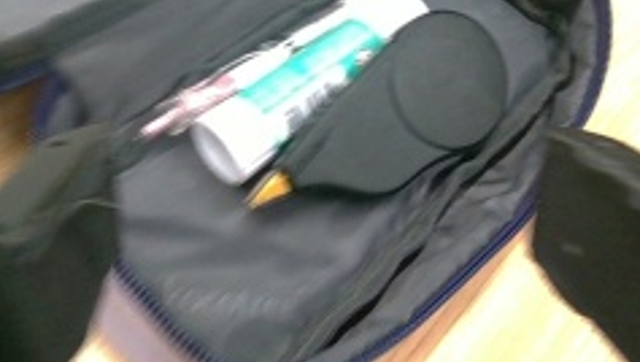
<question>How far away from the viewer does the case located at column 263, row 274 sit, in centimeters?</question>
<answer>17.5 centimeters</answer>
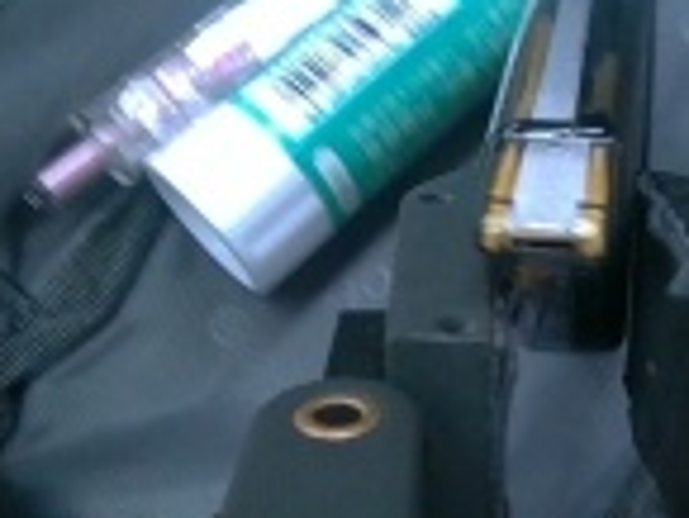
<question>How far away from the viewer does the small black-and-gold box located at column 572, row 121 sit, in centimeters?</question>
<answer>10.0 centimeters</answer>
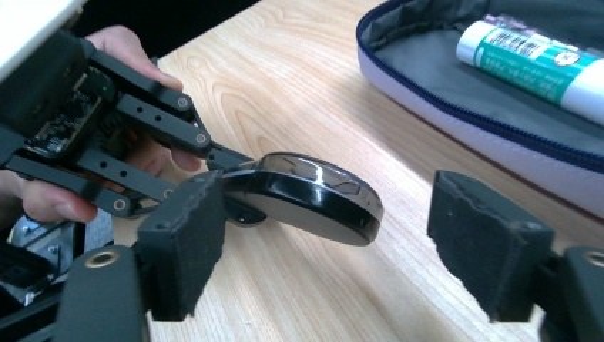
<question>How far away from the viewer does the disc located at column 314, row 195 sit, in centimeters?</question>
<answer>9.2 centimeters</answer>
